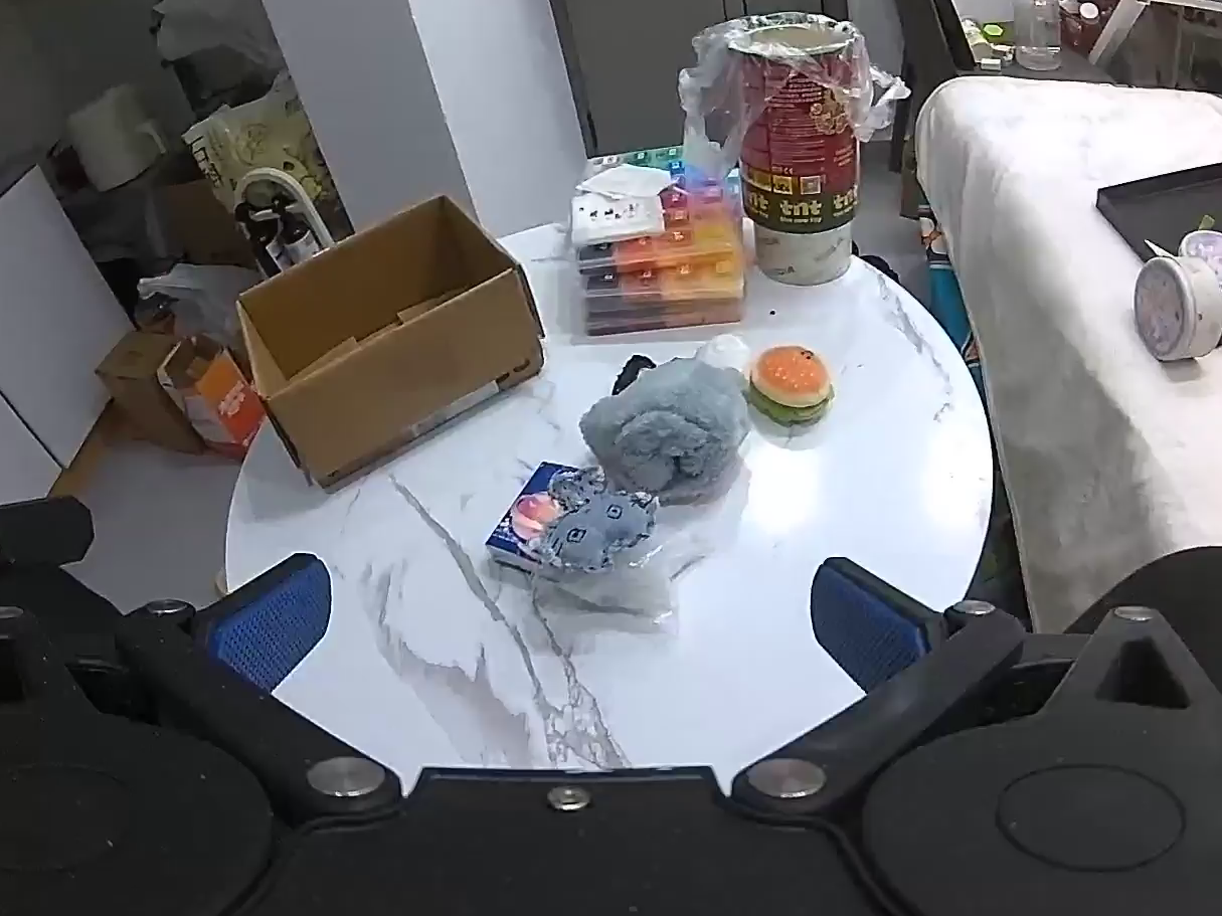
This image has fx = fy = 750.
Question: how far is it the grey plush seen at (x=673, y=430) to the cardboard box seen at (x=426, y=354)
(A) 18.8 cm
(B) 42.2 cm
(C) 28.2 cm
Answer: (A)

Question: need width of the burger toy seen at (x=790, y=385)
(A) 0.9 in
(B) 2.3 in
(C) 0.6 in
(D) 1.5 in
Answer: (B)

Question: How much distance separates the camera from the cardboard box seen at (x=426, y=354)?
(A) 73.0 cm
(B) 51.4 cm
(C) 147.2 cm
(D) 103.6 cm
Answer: (B)

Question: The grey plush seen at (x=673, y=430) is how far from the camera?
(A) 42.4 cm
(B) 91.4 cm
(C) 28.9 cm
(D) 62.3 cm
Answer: (A)

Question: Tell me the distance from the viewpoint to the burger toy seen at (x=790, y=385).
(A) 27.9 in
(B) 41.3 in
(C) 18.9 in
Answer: (C)

